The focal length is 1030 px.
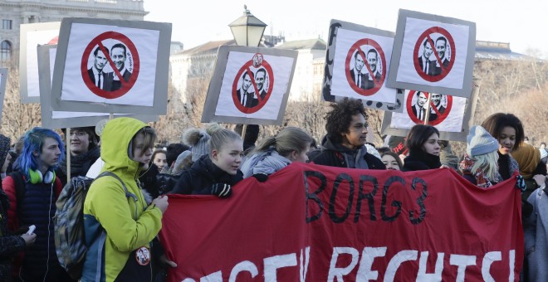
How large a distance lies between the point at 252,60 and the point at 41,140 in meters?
3.60

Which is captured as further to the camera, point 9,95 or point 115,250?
point 9,95

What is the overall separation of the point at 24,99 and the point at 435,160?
171 inches

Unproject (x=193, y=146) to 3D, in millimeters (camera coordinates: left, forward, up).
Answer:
(653, 8391, -44)

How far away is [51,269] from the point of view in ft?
22.4

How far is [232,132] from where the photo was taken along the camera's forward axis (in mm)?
6812

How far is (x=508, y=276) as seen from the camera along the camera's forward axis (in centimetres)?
823

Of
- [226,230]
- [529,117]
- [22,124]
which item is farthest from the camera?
[529,117]

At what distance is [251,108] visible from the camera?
10.1 meters

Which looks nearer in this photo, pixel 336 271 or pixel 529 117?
pixel 336 271

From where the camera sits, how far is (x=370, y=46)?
9.98 meters

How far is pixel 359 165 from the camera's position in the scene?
25.7 ft

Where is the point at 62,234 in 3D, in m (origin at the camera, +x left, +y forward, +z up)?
(1.18, 5.72, -0.52)

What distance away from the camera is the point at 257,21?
1214 centimetres

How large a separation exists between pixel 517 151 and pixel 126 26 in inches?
136

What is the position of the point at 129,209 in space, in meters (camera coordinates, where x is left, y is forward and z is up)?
(0.80, 5.72, -0.38)

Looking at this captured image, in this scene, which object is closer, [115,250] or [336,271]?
[115,250]

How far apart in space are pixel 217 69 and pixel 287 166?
9.99ft

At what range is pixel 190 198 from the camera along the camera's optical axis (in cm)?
652

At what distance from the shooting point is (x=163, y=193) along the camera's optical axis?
748 centimetres

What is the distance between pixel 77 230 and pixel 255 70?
15.5ft

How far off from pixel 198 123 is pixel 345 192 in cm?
6184

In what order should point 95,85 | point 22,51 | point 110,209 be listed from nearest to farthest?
1. point 110,209
2. point 95,85
3. point 22,51
